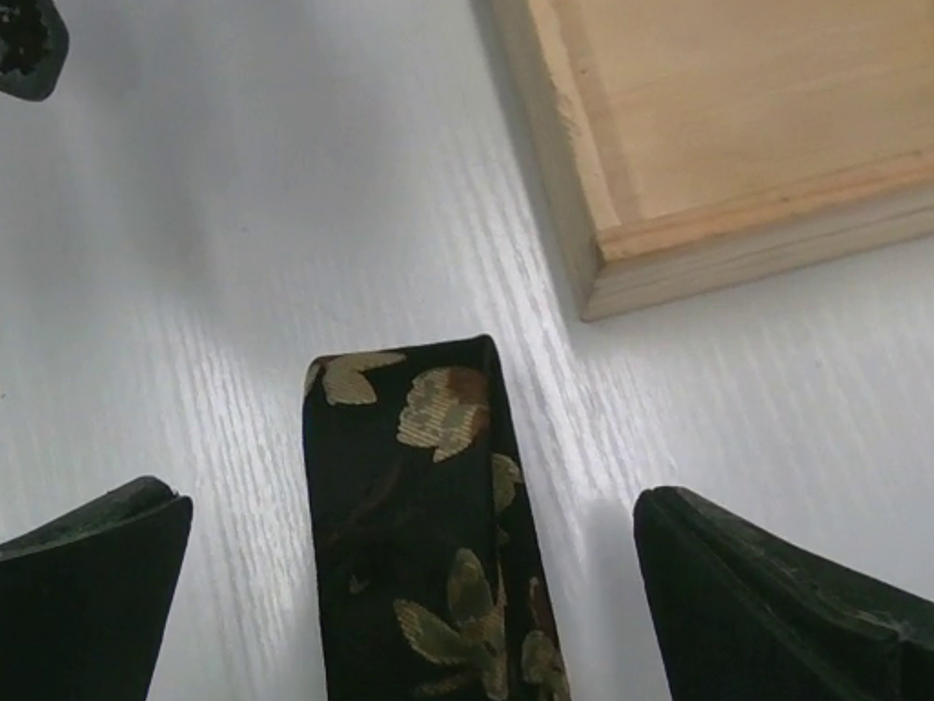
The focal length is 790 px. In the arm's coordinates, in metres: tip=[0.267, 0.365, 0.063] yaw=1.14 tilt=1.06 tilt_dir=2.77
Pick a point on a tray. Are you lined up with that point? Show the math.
Tray: pixel (787, 119)
Where the gripper would land if lowered vertically: (408, 505)
Error right in the picture ≈ 0.091 m
Error up in the picture ≈ 0.100 m
Picture right, in the arm's axes = (cos(yaw), sin(yaw)) = (cos(1.14), sin(1.14)) = (0.418, 0.909)
Picture up, in the arm's axes = (-sin(yaw), cos(yaw)) = (-0.909, 0.418)
Move = error right × picture right + error up × picture up = 0.091 × (0.418, 0.909) + 0.100 × (-0.909, 0.418) = (-0.053, 0.125) m
Goal = tip + move = (0.267, 0.365) + (-0.053, 0.125) = (0.214, 0.490) m
Length of the move = √((-0.053)² + 0.125²) = 0.136 m
Lined up (within 0.02 m)? 0.136 ≥ 0.02, so no
